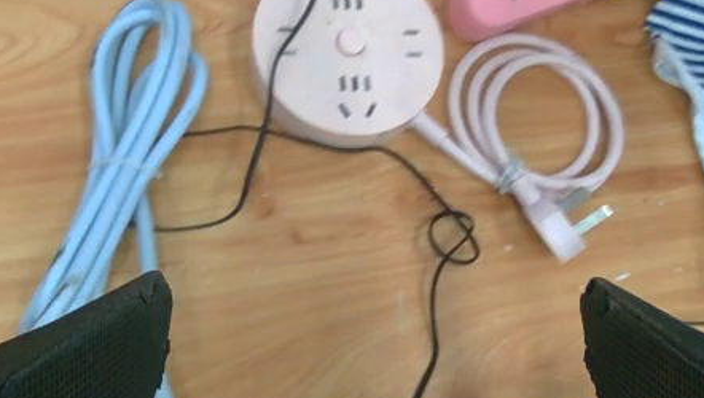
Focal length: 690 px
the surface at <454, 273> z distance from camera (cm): 37
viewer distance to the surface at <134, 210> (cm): 31
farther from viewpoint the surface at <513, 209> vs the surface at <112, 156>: surface at <513, 209>
